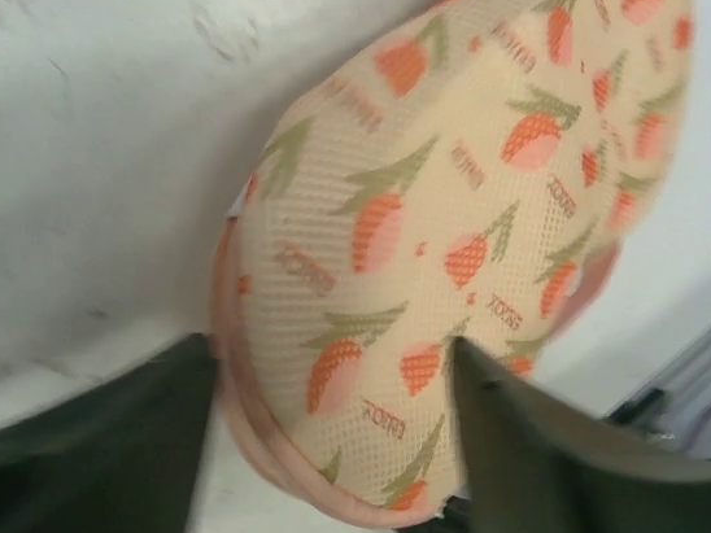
> What is the Euclidean distance from the gripper fingertips to the fabric at pixel 463,165? Answer in a sentence.
It measures 8.1 centimetres.
